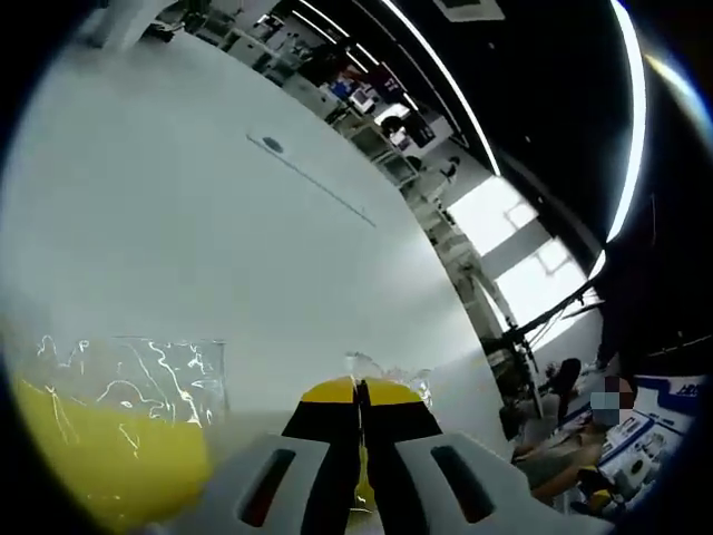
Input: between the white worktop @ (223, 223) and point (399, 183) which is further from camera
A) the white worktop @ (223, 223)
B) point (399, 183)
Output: B
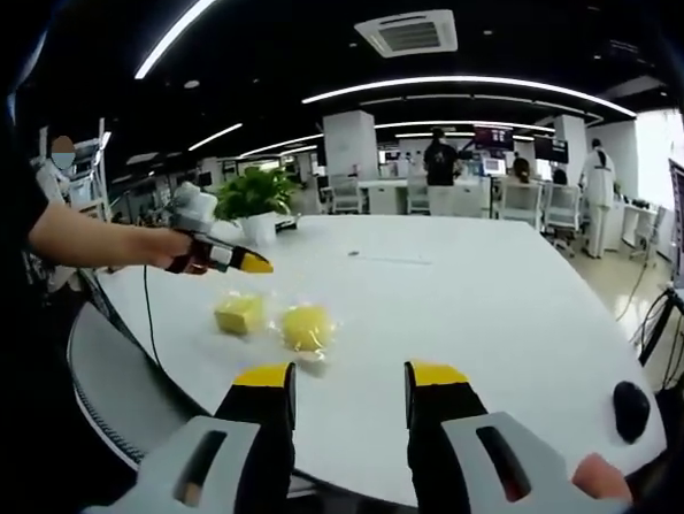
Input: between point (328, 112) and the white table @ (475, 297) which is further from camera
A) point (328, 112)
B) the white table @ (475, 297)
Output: A
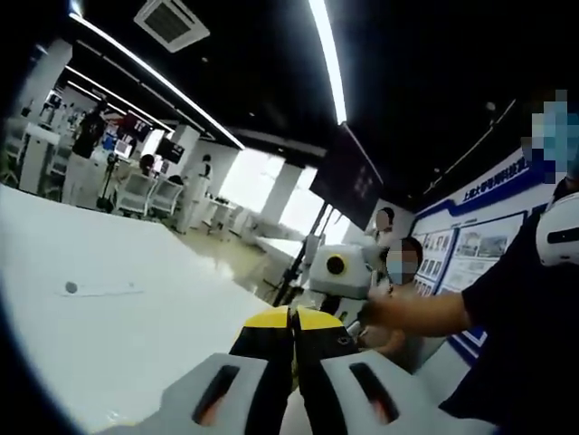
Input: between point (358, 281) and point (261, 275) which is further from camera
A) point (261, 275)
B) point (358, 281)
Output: A
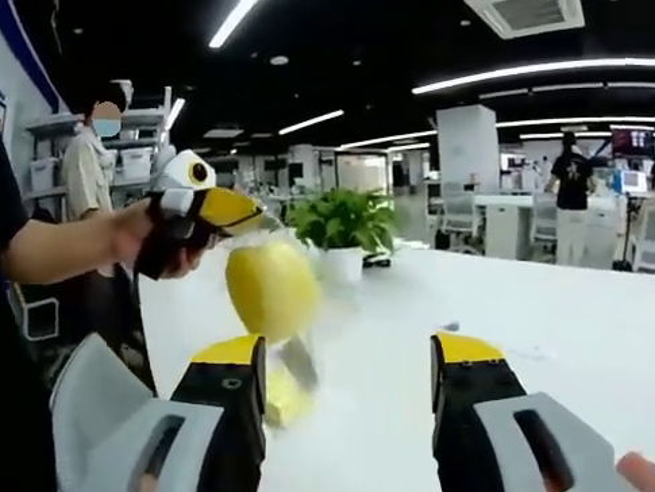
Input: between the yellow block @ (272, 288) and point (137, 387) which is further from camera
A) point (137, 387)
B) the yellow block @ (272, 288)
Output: A
